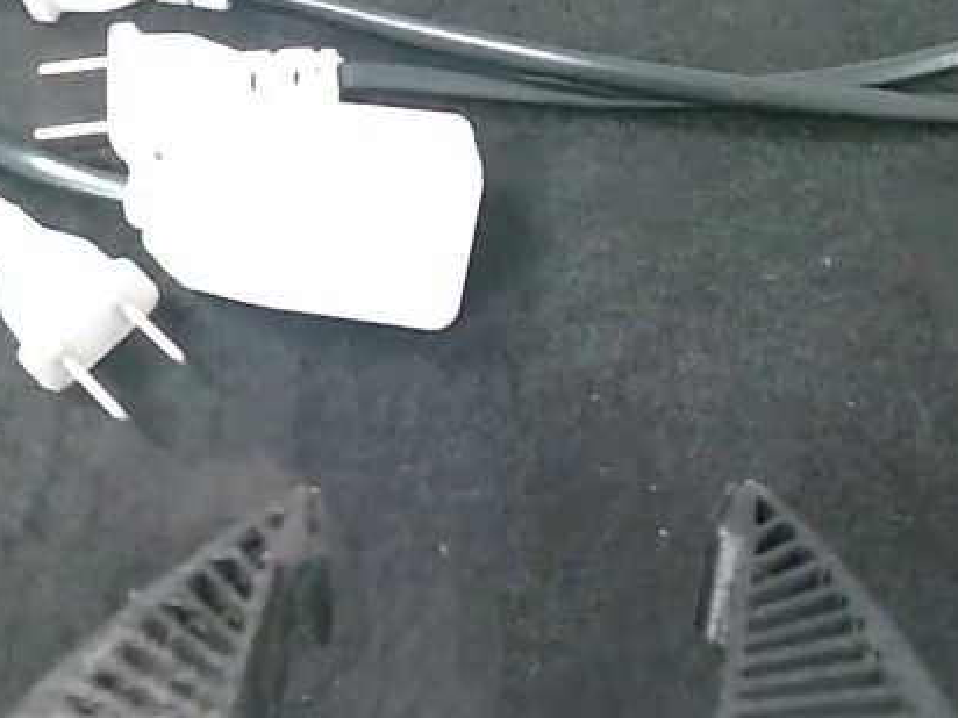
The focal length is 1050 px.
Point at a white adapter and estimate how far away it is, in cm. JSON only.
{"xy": [305, 203], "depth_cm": 16.4}
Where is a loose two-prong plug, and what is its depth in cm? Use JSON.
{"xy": [47, 298], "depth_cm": 17.3}
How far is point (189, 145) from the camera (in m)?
0.176
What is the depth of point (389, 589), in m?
0.164
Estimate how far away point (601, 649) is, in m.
0.158
